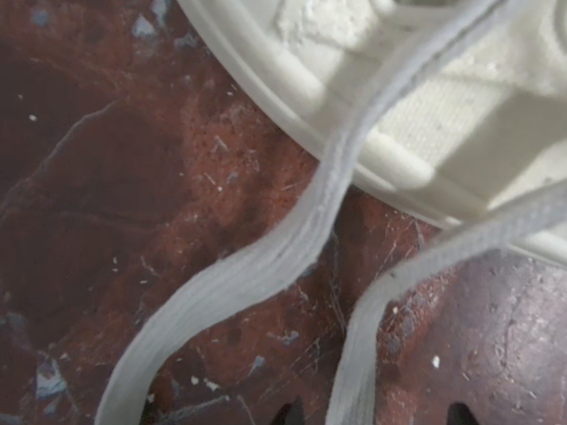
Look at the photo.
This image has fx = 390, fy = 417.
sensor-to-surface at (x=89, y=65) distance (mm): 130
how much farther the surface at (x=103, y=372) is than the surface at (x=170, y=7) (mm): 21
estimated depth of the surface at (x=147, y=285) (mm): 135
